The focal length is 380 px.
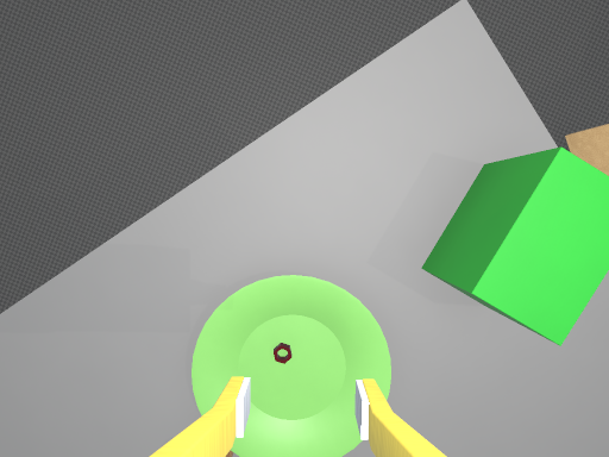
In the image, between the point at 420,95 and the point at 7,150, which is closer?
the point at 420,95

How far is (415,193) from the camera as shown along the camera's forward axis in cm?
29.5

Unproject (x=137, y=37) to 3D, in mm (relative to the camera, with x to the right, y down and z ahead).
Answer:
(-526, -601, 1193)

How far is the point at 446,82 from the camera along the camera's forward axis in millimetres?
290

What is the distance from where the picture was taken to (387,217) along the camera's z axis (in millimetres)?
296

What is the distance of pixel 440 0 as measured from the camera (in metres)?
1.203

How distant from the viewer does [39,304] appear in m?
0.295

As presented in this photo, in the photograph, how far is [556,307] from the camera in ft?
0.699

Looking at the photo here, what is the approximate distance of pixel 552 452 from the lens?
0.309 meters

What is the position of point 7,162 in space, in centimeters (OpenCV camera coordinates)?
(-94.5, -21.0, 120.8)

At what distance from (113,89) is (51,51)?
222 mm

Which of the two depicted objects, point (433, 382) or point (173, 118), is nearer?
point (433, 382)

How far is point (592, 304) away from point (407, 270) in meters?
0.152

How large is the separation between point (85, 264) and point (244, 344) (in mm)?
138

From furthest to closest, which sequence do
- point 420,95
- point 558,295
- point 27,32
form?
point 27,32
point 420,95
point 558,295

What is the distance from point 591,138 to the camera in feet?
3.727

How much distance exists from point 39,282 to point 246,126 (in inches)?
33.11
